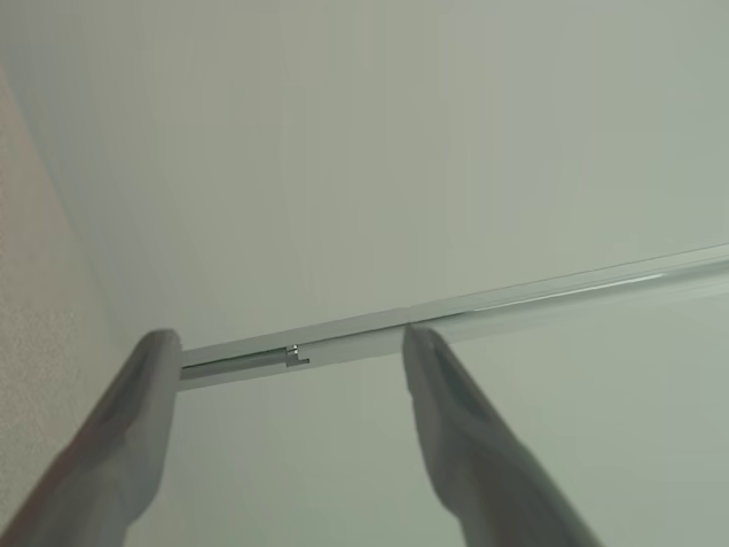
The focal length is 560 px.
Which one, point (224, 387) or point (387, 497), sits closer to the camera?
point (224, 387)

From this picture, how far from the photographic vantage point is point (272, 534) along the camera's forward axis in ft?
2.763

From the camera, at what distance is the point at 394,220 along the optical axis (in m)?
0.655

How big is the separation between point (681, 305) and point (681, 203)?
0.450 feet

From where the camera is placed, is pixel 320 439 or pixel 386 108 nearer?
pixel 386 108

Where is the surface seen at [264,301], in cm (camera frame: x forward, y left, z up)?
(68.3, 12.2, -3.4)

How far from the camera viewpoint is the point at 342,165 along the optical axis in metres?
0.619

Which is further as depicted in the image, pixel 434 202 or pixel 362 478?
pixel 362 478

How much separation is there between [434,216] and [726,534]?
0.753 meters

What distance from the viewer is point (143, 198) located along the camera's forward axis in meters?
0.603

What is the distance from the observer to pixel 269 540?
84.8 cm

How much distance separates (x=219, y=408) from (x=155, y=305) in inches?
6.66

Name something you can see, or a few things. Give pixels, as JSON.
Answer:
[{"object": "pale metal strip", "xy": [597, 286]}]

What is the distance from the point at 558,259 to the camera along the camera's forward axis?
2.303ft

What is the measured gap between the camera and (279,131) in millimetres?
595

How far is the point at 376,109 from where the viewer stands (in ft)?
1.956

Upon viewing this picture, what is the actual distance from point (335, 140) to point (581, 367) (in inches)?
17.41

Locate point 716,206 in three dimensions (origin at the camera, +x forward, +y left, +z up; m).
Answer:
(0.699, -0.408, 0.077)
